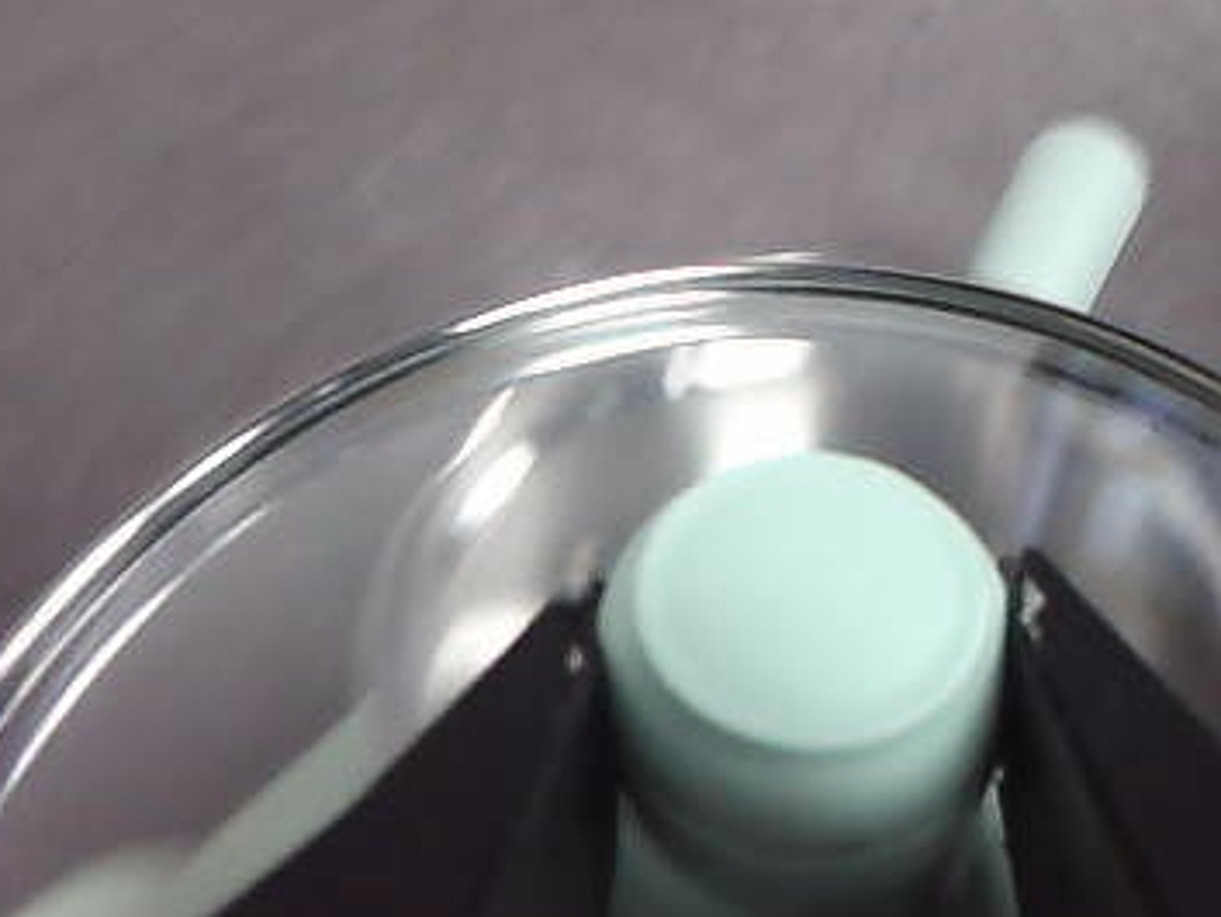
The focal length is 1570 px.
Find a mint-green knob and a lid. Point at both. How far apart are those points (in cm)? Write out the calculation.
Mint-green knob: at (800, 621), depth ≈ 10.6 cm
Lid: at (278, 621), depth ≈ 16.9 cm
Difference in the image plane ≈ 5.8 cm
Depth difference = 16.9 − 10.6 = 6.3 cm
Total distance = √(difference in the image plane² + depth difference²) = √(5.8² + 6.3²) = 8.6 cm
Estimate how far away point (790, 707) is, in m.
0.101
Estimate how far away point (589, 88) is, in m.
0.565
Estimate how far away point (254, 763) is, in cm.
16.0
